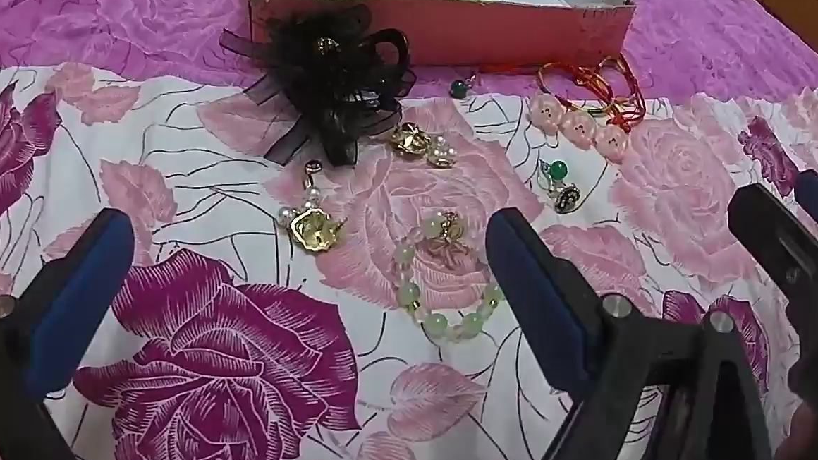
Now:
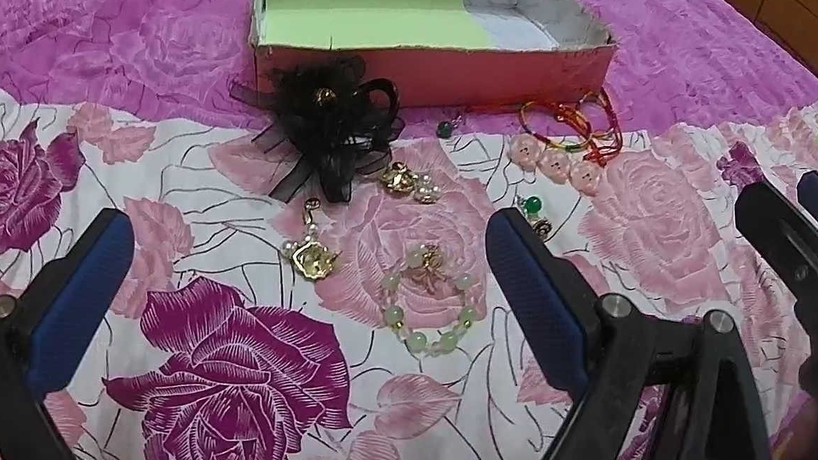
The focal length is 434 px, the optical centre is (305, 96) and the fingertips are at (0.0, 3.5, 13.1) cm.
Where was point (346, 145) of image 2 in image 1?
[351, 102]
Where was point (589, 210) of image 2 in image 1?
[617, 178]
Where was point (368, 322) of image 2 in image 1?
[379, 302]
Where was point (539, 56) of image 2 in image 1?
[557, 12]
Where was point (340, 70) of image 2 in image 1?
[344, 19]
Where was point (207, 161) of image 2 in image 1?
[195, 120]
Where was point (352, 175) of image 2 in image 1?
[358, 135]
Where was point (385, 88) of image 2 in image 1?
[394, 39]
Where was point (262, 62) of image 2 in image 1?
[258, 12]
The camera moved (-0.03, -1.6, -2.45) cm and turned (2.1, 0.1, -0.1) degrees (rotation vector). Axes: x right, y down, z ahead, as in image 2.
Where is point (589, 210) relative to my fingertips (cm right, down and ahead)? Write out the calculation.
Same point in image 1: (617, 178)
Lens distortion: too large to triangulate
Depth ≈ 20.4 cm
Right of the camera ≈ 16.3 cm
Down from the camera ≈ 6.5 cm
Offset = (right, down, depth) − fingertips = (16.3, 6.5, 20.4) − (0.0, 3.5, 13.1) = (16.3, 3.0, 7.3) cm
Would closing now pinch that exact spot? no
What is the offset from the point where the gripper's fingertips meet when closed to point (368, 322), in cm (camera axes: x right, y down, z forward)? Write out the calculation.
Same point in image 1: (379, 302)
Lens distortion: noticeable, but triangulation still works here
Corrected for the turn = (379, 302) rotated by (-2.1, -0.1, 0.1) degrees = (379, 322)
Shift in x = 379 − 368 = 11 px
Pixels from centre = 379 − 305 = 74 px
Depth = (focal length × move right − pixels from centre × move ahead) / shift = (434 × (-0.03) − 74 × (-2.45)) / 11 = (-13.02 − (-181.3)) / 11 = 168.28 / 11 = 15.3 cm
Right of the camera ≈ 2.5 cm
Down from the camera ≈ 8.9 cm
Offset = (right, down, depth) − fingertips = (2.5, 8.9, 15.3) − (0.0, 3.5, 13.1) = (2.5, 5.4, 2.2) cm
Would closing now pinch that exact spot? no
